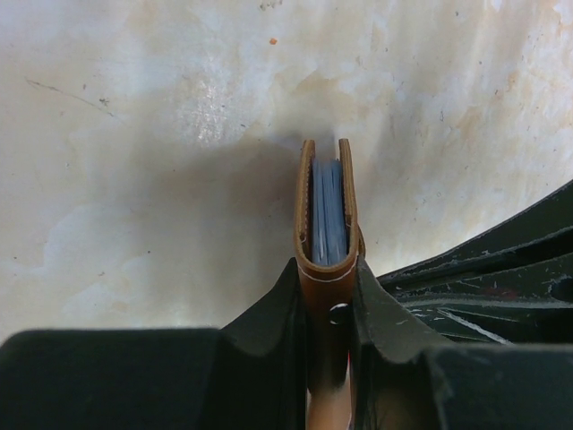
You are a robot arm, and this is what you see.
The spot at (209, 80) appears at a camera distance of 127 millimetres.
Looking through the camera, the spot at (562, 312) is about 133 millimetres away.
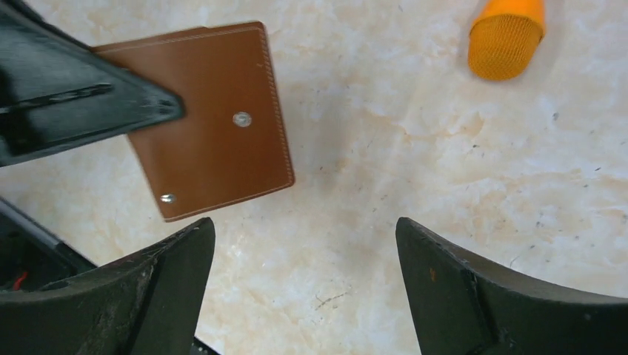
The spot at (427, 325) appears at a camera distance of 110 millimetres.
Looking through the camera, the spot at (197, 299) is about 124 millimetres away.
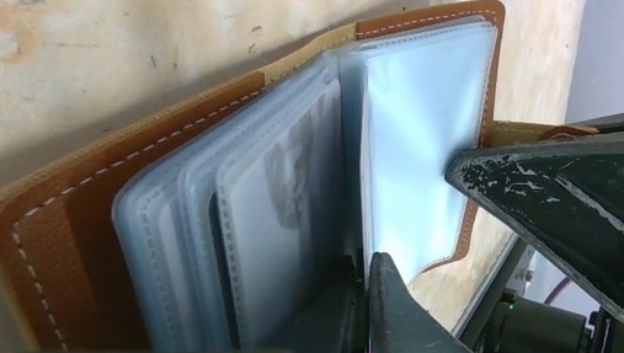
The spot at (186, 319) appears at a camera distance of 87 millimetres.
Looking through the camera, the spot at (53, 340) is about 81 millimetres away.
